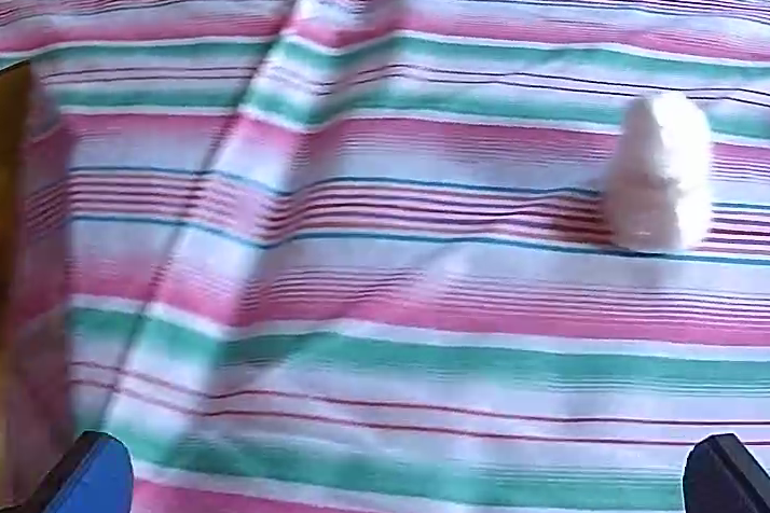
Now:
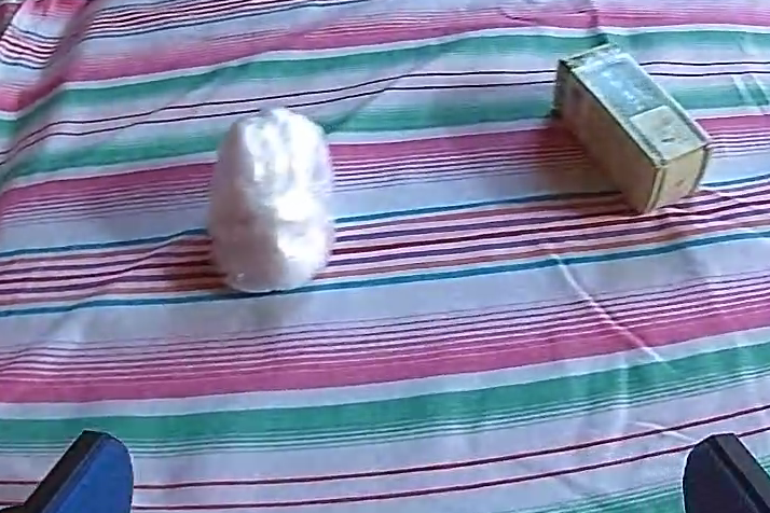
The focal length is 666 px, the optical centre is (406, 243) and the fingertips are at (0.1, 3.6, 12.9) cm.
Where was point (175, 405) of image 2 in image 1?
[573, 345]
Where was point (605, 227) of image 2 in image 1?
out of view
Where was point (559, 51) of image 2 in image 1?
out of view
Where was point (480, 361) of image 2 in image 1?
out of view
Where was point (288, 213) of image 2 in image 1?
[686, 186]
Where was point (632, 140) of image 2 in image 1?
out of view
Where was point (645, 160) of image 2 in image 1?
out of view
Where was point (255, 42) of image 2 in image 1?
[596, 31]
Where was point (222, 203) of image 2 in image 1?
[632, 166]
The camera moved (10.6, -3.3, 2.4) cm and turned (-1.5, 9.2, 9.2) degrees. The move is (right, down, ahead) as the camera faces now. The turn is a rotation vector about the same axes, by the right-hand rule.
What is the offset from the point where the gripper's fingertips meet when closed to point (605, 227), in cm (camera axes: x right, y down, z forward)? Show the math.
Match in image 1: out of view, so can't triangulate
Estimated depth ≈ 25.6 cm
Right of the camera ≈ 7.9 cm
Down from the camera ≈ -0.6 cm
From the fingertips = (right, down, depth) - fingertips = (7.9, -0.6, 25.6) - (0.1, 3.6, 12.9) = (7.8, -4.2, 12.7) cm
Would the fingertips close on that exact spot? no
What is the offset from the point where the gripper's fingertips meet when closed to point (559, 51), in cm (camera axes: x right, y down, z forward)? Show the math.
Match in image 1: out of view, so can't triangulate
Estimated depth ≈ 32.1 cm
Right of the camera ≈ 7.7 cm
Down from the camera ≈ -9.7 cm
From the fingertips = (right, down, depth) - fingertips = (7.7, -9.7, 32.1) - (0.1, 3.6, 12.9) = (7.6, -13.3, 19.2) cm
Would the fingertips close on that exact spot? no
